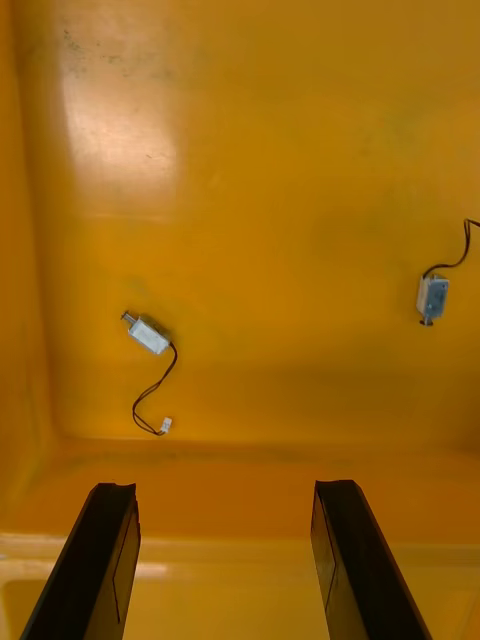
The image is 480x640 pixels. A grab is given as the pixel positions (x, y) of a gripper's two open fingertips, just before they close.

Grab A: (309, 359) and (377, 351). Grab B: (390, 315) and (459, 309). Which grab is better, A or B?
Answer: B

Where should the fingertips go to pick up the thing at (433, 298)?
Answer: [[396, 299], [454, 298]]

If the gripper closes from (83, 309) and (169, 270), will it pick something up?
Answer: No

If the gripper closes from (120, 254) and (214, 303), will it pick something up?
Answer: No

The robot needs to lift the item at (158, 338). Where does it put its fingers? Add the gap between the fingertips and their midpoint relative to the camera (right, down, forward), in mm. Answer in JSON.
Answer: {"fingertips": [[127, 349], [165, 306]], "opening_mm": 33, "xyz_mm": [-46, 10, 215]}

